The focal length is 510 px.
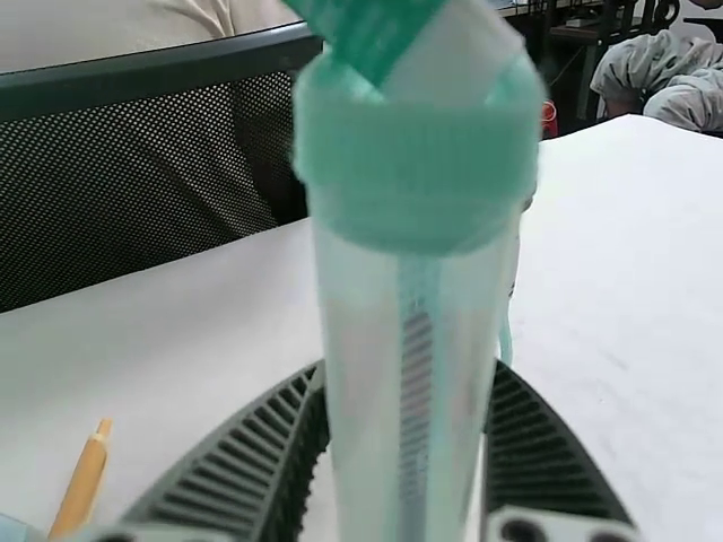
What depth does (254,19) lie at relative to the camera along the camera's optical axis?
0.485 meters

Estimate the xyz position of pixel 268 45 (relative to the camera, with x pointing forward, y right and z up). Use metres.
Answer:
(0.377, -0.069, 0.166)

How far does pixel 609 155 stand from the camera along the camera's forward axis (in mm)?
544

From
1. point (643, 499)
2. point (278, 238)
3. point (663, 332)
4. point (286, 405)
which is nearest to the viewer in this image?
point (286, 405)

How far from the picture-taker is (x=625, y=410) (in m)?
0.267

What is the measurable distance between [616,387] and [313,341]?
0.177 meters

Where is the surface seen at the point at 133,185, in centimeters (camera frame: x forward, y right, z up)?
(41.4, -18.4, 7.0)

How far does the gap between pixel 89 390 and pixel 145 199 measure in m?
0.176

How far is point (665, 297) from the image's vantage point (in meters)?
0.338

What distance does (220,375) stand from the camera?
0.310m

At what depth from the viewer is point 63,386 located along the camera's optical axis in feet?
1.035

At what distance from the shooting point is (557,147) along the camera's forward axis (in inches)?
22.55

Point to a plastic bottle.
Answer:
[412,283]

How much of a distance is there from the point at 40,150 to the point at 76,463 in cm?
22.8

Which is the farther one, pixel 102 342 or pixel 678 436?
pixel 102 342

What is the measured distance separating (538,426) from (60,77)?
354mm

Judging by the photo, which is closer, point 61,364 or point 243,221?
point 61,364

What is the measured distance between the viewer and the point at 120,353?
0.335m
